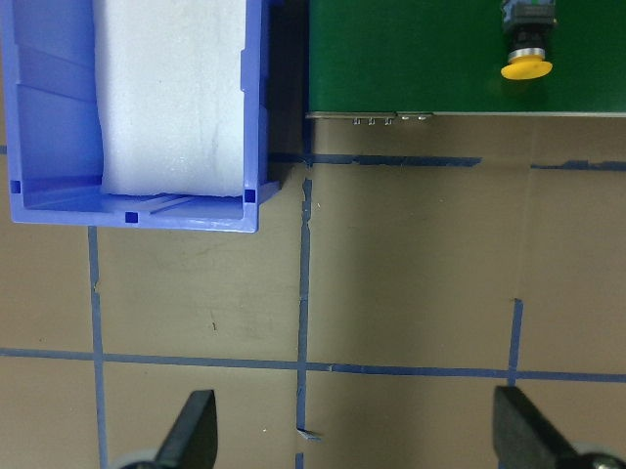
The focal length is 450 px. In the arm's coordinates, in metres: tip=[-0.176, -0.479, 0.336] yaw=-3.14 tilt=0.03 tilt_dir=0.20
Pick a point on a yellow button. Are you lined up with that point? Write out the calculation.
Yellow button: pixel (525, 54)
Where the gripper would land: (338, 250)
Gap right in the image ≈ 0.153 m
Gap up in the image ≈ 0.177 m
Image right, in the arm's axes = (cos(yaw), sin(yaw)) = (cos(-3.14), sin(-3.14)) = (-1.000, -0.002)
Image up, in the arm's axes = (-sin(yaw), cos(yaw)) = (0.002, -1.000)
Move = gap right * image right + gap up * image up = 0.153 * (-1.000, -0.002) + 0.177 * (0.002, -1.000) = (-0.153, -0.177) m
New position = tip + move = (-0.176, -0.479) + (-0.153, -0.177) = (-0.329, -0.656) m
Distance to move = sqrt((-0.153)^2 + (-0.177)^2) = 0.234 m
Lined up (within 0.02 m)? 0.234 >= 0.02, so no
